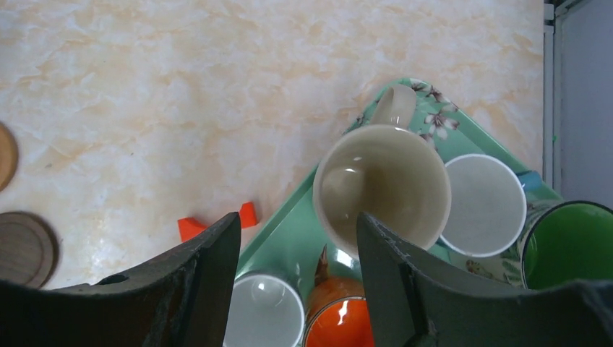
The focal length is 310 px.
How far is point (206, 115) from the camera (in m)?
0.347
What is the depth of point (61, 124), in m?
0.336
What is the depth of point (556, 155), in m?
0.399
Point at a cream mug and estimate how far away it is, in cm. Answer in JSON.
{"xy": [364, 175], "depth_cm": 32.2}
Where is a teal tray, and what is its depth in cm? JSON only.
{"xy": [284, 249], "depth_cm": 33.5}
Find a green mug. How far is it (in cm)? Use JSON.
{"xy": [560, 252], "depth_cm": 30.3}
